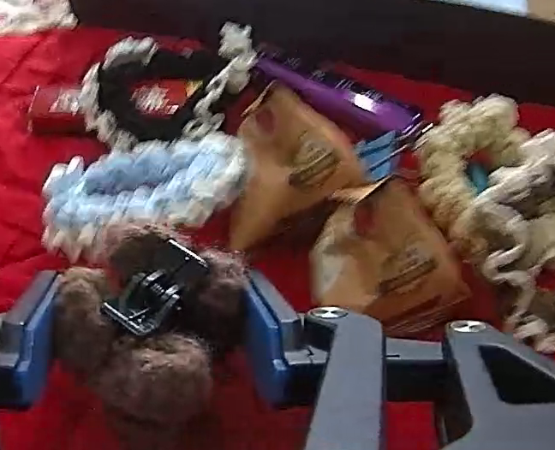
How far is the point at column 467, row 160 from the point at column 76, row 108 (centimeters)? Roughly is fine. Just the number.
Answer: 15
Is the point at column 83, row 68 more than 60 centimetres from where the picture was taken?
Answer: no
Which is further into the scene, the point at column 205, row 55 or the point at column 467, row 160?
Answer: point at column 205, row 55
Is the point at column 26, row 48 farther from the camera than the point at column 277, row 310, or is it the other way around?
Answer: point at column 26, row 48
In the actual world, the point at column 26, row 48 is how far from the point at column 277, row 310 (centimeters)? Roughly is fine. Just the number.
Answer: 23
